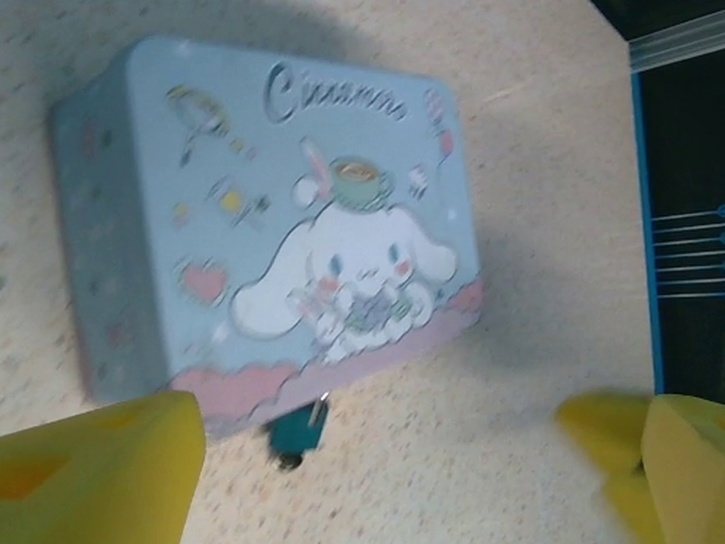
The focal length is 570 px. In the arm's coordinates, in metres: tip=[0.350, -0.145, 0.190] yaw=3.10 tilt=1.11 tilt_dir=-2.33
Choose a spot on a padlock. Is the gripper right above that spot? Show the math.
Padlock: pixel (298, 426)
Going straight down, the gripper lands at: (28, 390)
Error right in the picture ≈ 0.108 m
Error up in the picture ≈ -0.018 m
Picture right, in the arm's axes = (cos(yaw), sin(yaw)) = (cos(3.10), sin(3.10)) = (-0.999, 0.042)
Picture up, in the arm's axes = (-sin(yaw), cos(yaw)) = (-0.042, -0.999)
Move = error right × picture right + error up × picture up = 0.108 × (-0.999, 0.042) + (-0.018) × (-0.042, -0.999) = (-0.107, 0.023) m
Goal = tip + move = (0.350, -0.145) + (-0.107, 0.023) = (0.243, -0.122) m
Length of the move = √((-0.107)² + 0.023²) = 0.109 m
Lined up (within 0.02 m)? 0.109 ≥ 0.02, so no
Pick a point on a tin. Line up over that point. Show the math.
Tin: pixel (262, 216)
Going straight down, the gripper lands at: (28, 390)
Error right in the picture ≈ 0.038 m
Error up in the picture ≈ 0.061 m
Picture right, in the arm's axes = (cos(yaw), sin(yaw)) = (cos(3.10), sin(3.10)) = (-0.999, 0.042)
Picture up, in the arm's axes = (-sin(yaw), cos(yaw)) = (-0.042, -0.999)
Move = error right × picture right + error up × picture up = 0.038 × (-0.999, 0.042) + 0.061 × (-0.042, -0.999) = (-0.041, -0.059) m
Goal = tip + move = (0.350, -0.145) + (-0.041, -0.059) = (0.309, -0.204) m
Length of the move = √((-0.041)² + (-0.059)²) = 0.072 m
Lined up to begin with (within 0.02 m)? 0.072 ≥ 0.02, so no
